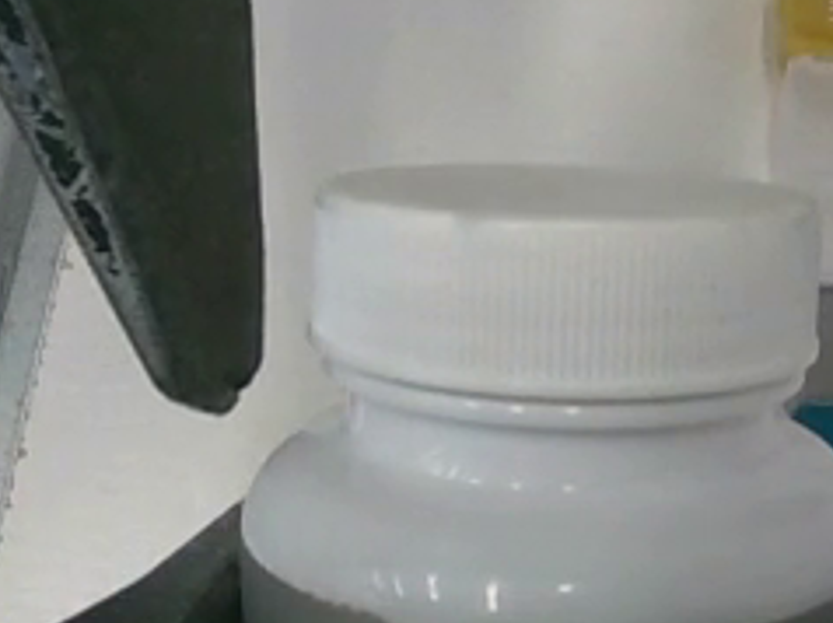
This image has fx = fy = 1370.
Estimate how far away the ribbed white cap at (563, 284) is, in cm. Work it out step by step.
Actual span ~ 3.6 cm
Opposite edges: (317, 278), (817, 291)
Apparent span = sqrt((817 - 317)**2 + (291 - 278)**2) = 500 px
Distance = focal length * actual span / apparent span = 1370 * 3.6 / 500 = 9.9 cm
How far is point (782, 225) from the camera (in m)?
0.095
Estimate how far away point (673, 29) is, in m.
0.346
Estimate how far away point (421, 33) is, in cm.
34.1
